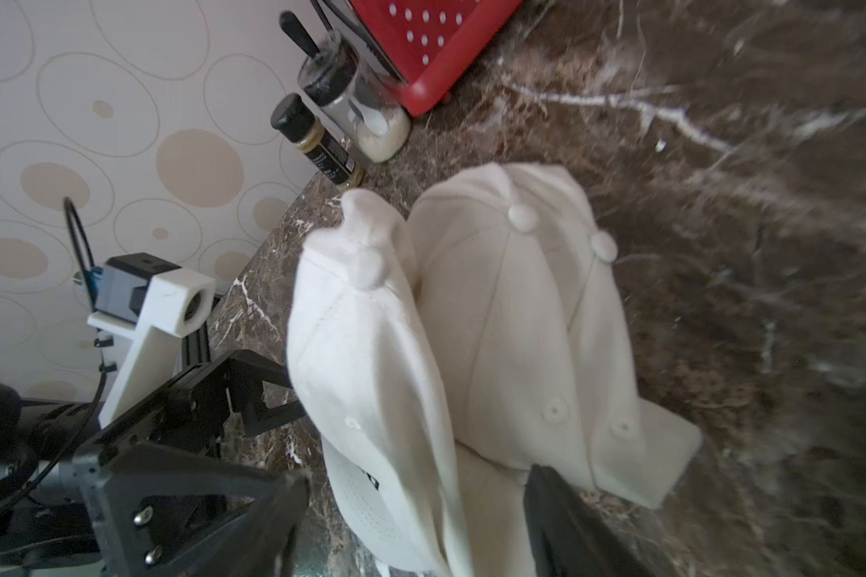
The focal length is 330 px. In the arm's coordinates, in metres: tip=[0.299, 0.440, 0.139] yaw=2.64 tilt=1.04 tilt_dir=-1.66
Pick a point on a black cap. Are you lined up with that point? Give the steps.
Black cap: pixel (292, 118)
Where the gripper would land if lowered vertically: (548, 478)
Offset right in the image ≈ -0.174 m
Offset up in the image ≈ 0.296 m
Image right, in the arm's axes = (cos(yaw), sin(yaw)) = (cos(2.64), sin(2.64)) = (-0.877, 0.481)
Image up, in the arm's axes = (-sin(yaw), cos(yaw)) = (-0.481, -0.877)
Move = offset right * image right + offset up * image up = -0.174 * (-0.877, 0.481) + 0.296 * (-0.481, -0.877) = (0.010, -0.343) m
Goal = tip + move = (0.299, 0.440) + (0.010, -0.343) = (0.309, 0.097) m
Length of the move = sqrt(0.010^2 + (-0.343)^2) = 0.343 m
Lined up (within 0.02 m)? 0.343 >= 0.02, so no
